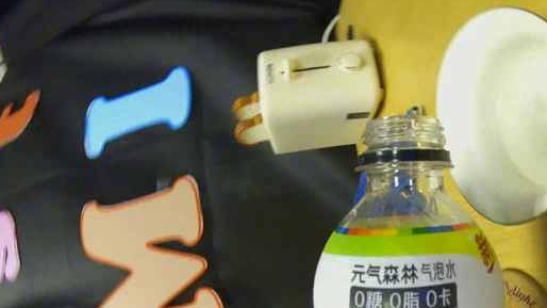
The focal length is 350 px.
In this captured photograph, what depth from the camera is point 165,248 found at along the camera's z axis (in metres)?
0.653

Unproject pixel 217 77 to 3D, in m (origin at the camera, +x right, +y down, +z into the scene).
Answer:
(-0.150, -0.215, 0.824)

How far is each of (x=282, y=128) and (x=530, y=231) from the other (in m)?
0.357

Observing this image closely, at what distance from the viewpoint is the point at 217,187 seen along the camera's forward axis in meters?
0.704

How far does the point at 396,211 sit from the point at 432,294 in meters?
0.028

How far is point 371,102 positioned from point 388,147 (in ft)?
1.127

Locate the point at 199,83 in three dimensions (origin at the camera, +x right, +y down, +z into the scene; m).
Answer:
(-0.194, -0.201, 0.826)

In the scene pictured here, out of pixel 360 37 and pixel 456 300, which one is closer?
pixel 456 300

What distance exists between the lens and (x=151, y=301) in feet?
1.990

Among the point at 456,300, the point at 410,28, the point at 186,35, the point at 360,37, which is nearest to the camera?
the point at 456,300

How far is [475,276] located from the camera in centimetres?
6.9

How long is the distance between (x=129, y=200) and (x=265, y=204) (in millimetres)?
320

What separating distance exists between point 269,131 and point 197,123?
36.5 centimetres

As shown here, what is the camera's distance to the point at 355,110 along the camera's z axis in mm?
434

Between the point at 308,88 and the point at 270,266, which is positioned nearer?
the point at 308,88

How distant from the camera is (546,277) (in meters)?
0.131

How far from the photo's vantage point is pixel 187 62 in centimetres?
86.7

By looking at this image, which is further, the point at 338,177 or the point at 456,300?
the point at 338,177

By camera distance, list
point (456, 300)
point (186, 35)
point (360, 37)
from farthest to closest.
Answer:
point (186, 35) → point (360, 37) → point (456, 300)

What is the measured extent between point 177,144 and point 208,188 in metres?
0.155

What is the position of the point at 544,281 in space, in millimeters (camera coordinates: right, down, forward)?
(149, 76, 132)

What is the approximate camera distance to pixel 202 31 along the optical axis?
35.97 inches

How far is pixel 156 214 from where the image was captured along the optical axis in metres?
0.692
